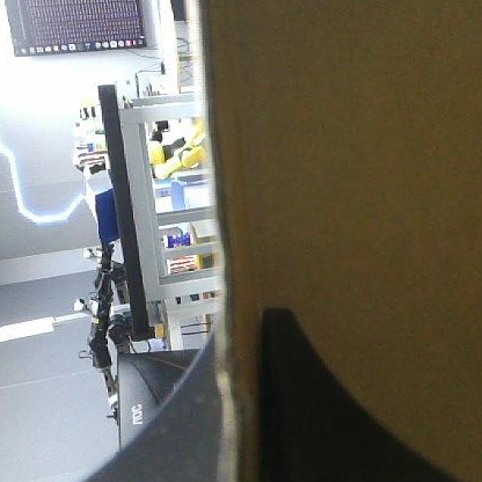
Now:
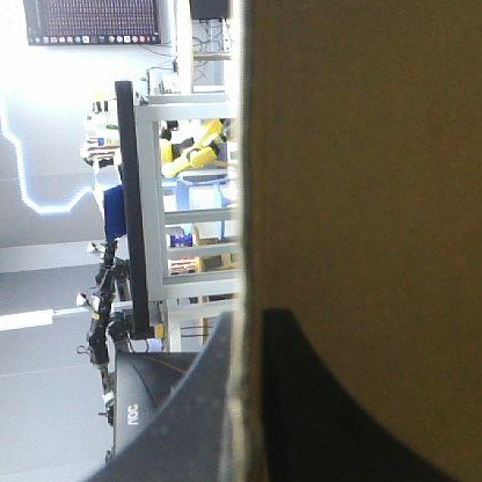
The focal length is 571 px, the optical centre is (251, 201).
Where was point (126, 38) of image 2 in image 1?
[113, 44]
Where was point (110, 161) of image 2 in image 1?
[102, 166]
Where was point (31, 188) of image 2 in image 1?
[27, 198]
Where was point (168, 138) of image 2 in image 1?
[159, 140]
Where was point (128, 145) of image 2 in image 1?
[115, 148]
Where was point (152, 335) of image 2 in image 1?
[153, 335]
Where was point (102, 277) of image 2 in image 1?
[99, 281]
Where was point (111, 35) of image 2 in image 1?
[97, 41]
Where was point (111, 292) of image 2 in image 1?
[109, 296]
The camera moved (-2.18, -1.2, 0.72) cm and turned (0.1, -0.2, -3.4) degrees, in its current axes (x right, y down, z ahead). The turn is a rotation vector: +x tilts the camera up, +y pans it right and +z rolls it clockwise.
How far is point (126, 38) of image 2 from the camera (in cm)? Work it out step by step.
In image 1: (113, 44)
Lens distortion: small
Without the rotation = (113, 44) rotated by (-0.1, 0.2, 3.4) degrees = (125, 37)
Shift in x = 125 - 126 = -1 px, too small to triangulate
Depth by eye ≈ 526.2 cm
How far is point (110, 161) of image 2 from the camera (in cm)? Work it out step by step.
In image 1: (102, 166)
Lens distortion: small
Without the rotation = (102, 166) rotated by (-0.1, 0.2, 3.4) degrees = (106, 158)
Shift in x = 106 - 110 = -4 px, too small to triangulate
Depth by eye ≈ 281.8 cm
